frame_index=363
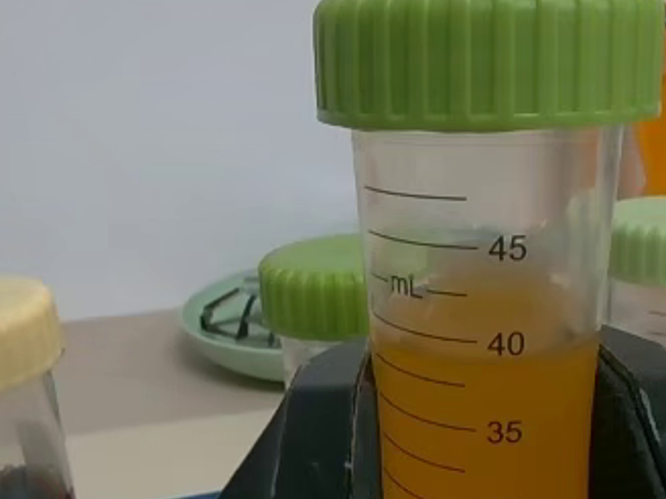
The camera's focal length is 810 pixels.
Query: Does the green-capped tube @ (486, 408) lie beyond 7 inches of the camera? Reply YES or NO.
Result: NO.
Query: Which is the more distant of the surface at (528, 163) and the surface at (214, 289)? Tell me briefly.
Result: The surface at (214, 289) is the more distant one.
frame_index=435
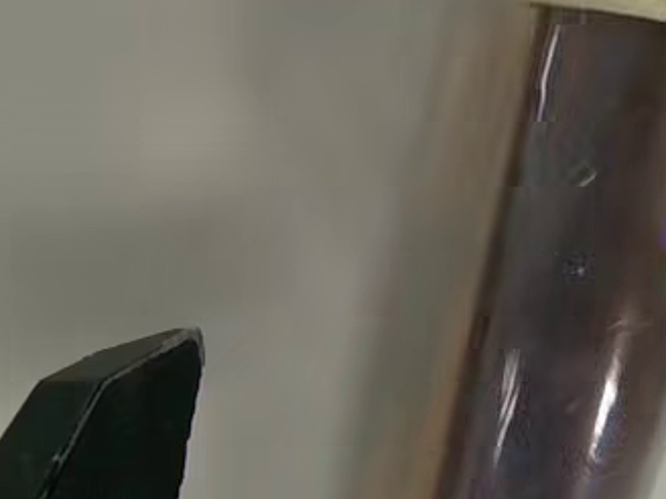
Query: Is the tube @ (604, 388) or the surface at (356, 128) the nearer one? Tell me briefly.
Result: Pretty sure it's the tube @ (604, 388).
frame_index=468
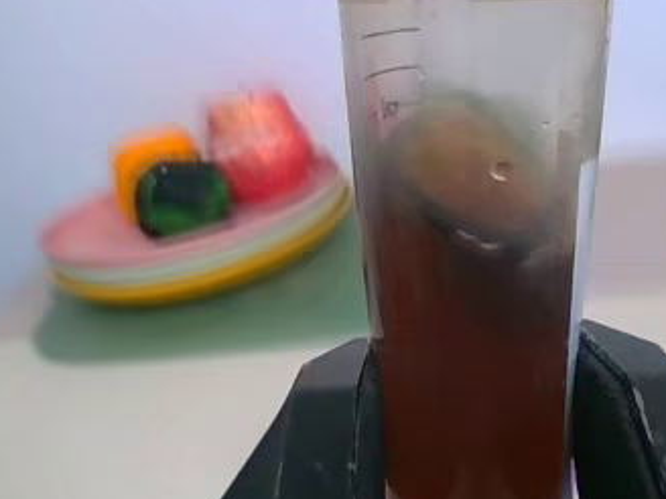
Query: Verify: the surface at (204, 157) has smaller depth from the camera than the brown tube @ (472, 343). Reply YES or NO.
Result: NO.
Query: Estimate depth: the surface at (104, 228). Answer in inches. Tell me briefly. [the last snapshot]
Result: That's 21.9 inches.
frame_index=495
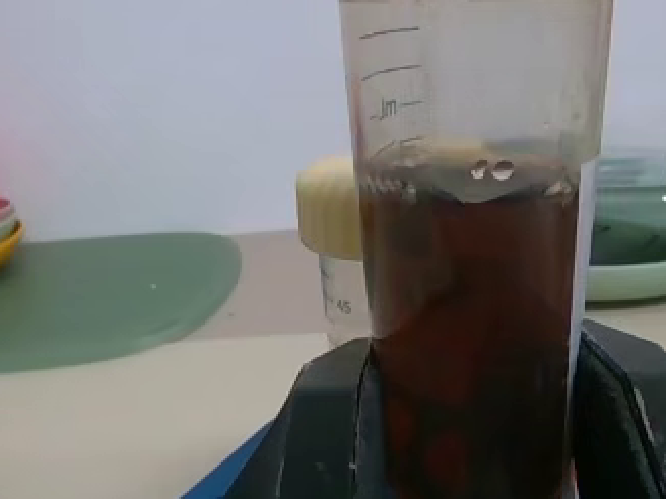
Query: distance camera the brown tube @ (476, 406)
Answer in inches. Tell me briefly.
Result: Approximately 3.2 inches.
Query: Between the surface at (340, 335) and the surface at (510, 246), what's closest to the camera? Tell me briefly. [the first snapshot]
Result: The surface at (510, 246) sits closer.
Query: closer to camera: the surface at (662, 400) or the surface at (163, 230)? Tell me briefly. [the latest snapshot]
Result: Going with the surface at (662, 400).
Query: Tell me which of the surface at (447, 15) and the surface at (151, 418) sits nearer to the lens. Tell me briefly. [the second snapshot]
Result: The surface at (151, 418), by the look of it.
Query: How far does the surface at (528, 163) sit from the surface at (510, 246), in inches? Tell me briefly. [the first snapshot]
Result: About 0.3 inches, straight-line.
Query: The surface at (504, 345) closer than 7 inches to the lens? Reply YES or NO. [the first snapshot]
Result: YES.
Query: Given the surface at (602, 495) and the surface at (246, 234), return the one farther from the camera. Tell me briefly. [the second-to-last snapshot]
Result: The surface at (246, 234) sits farther back.
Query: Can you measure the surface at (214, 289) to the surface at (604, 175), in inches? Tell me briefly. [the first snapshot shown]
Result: About 19.1 inches, straight-line.
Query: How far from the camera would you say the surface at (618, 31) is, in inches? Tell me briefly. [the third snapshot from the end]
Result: Looks like 3.5 inches.
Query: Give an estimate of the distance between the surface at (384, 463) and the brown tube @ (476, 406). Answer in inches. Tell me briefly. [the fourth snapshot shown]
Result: ~0.6 inches
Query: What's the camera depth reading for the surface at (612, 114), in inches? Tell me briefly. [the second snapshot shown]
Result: It's about 3.6 inches away.
